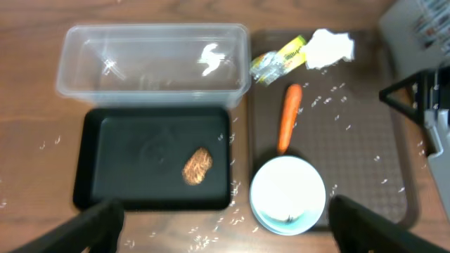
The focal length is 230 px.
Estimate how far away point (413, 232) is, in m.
0.399
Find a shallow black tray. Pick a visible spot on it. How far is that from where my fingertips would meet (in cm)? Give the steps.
Where the fingertips would meet: pixel (224, 207), depth: about 9.5 cm
Shallow black tray: pixel (141, 141), depth: about 44.3 cm
Ahead = object depth - fingertip depth = 44.3 - 9.5 = 34.8 cm
Right of the fingertips: about -16.4 cm
Down from the fingertips: about -0.5 cm
Straight-line distance = sqrt(ahead^2 + right^2 + down^2) = sqrt(34.8^2 + (-16.4)^2 + (-0.5)^2) = 38.5 cm
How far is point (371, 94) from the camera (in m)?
0.463
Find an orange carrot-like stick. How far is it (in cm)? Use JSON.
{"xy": [292, 100], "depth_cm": 43.4}
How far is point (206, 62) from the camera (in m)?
0.482
